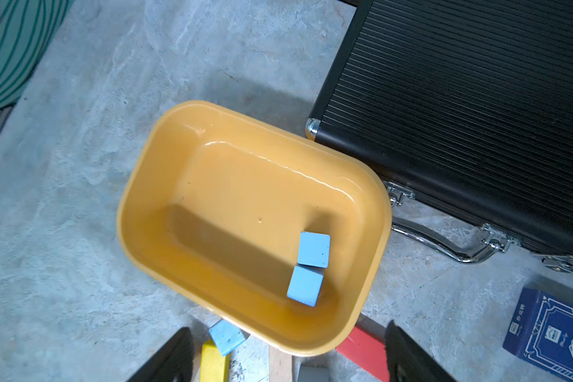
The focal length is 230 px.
**Question:** Measuring the gap starting at the blue cube at 228,335 and ending at the gripper, which direction would the ruler point, from the camera's view, left or right?
**Answer:** right

**Question:** Pushing the blue block at 314,242 over toward the yellow brick at 214,370: right or left, camera view?
**Answer:** left

